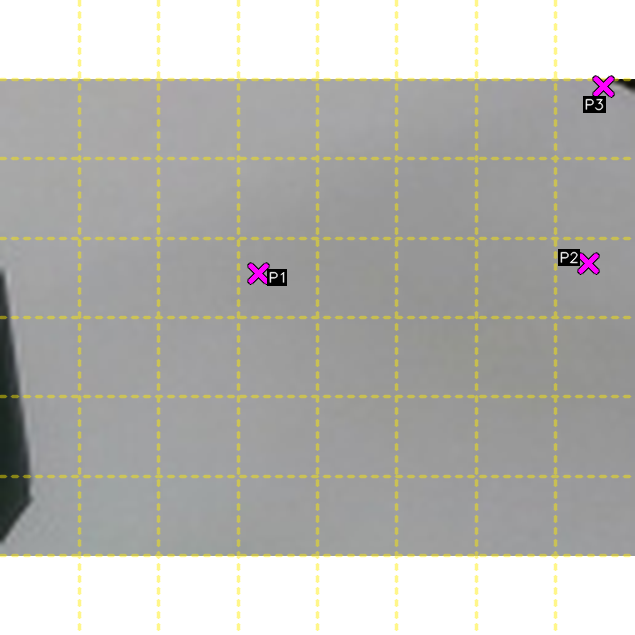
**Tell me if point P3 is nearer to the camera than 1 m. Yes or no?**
Yes.

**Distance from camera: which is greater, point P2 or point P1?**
Farther: point P2

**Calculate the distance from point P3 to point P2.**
Roughly 0.190 m in a straight line.

